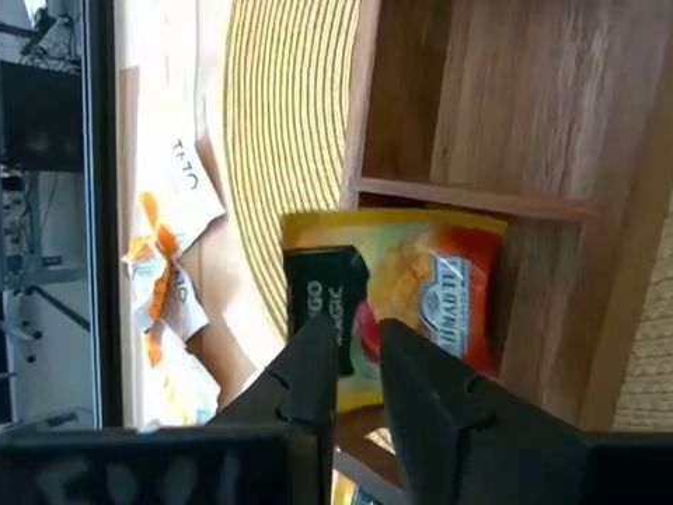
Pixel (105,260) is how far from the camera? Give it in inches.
Around 14.8 inches.
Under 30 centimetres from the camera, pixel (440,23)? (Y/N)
Y.
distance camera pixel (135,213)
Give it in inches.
Around 14.2 inches.
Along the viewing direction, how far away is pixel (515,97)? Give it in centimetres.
Around 15.5 centimetres.
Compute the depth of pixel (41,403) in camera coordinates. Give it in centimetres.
Around 359.3 centimetres.
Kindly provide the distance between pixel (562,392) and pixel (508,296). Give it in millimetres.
Around 57 millimetres.
